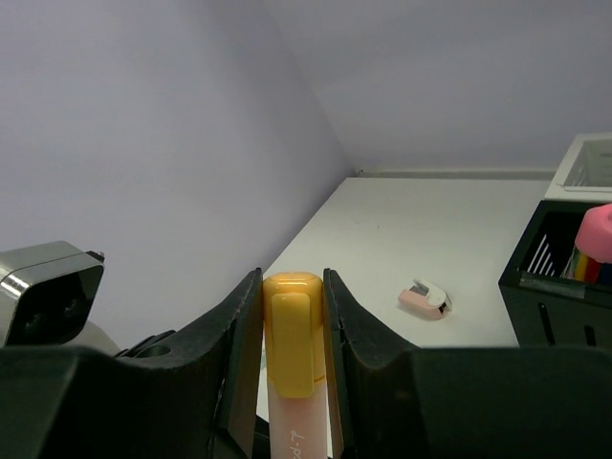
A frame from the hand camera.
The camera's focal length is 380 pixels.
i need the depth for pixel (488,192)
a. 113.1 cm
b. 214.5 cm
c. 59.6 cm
c
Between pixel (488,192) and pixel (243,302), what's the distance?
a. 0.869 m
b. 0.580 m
b
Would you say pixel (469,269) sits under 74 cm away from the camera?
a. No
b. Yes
b
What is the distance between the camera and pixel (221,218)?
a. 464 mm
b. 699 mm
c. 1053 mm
b
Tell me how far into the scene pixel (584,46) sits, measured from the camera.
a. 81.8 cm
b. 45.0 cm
b
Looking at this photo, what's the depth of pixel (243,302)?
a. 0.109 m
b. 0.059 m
a
